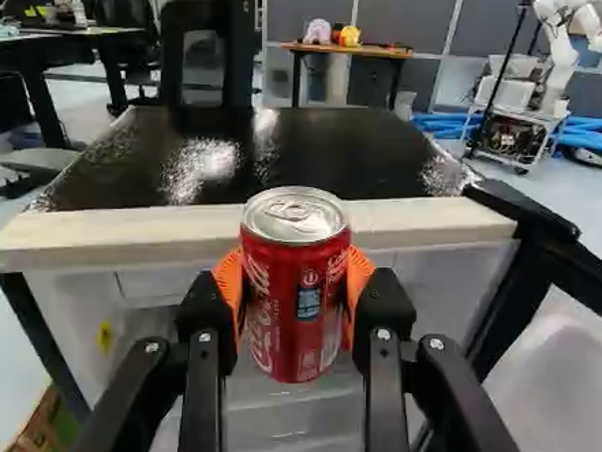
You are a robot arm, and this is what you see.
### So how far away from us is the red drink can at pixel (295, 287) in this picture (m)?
approximately 0.154 meters

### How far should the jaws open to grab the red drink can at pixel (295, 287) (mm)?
approximately 43 millimeters

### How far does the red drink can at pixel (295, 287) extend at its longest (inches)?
approximately 4.3 inches

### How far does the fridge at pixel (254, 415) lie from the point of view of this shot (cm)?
approximately 54.2 centimeters

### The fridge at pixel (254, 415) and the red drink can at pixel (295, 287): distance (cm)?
approximately 50.2 centimeters

